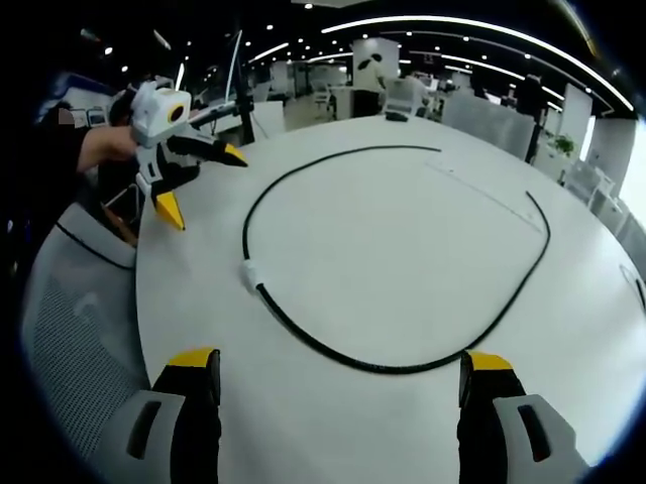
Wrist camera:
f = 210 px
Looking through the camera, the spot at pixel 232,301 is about 8 inches away.
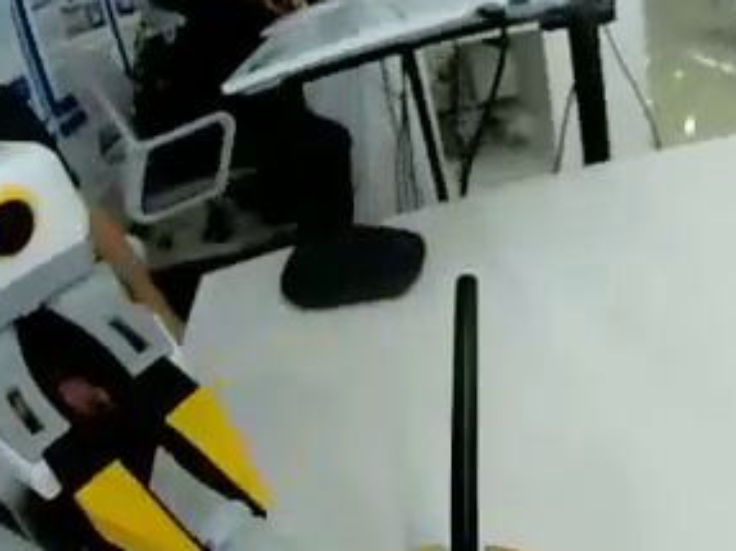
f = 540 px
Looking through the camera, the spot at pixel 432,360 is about 11 inches away.
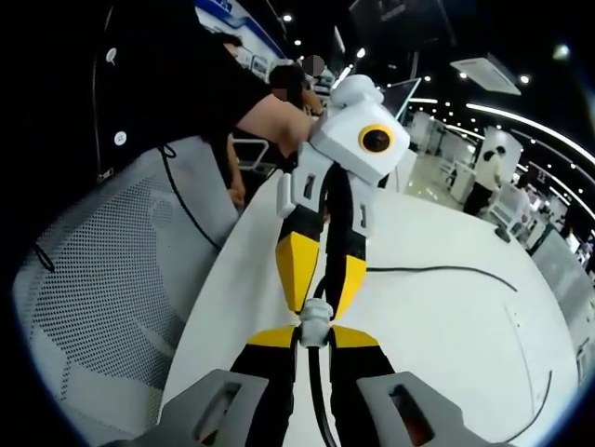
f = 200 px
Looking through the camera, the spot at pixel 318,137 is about 6 inches away.
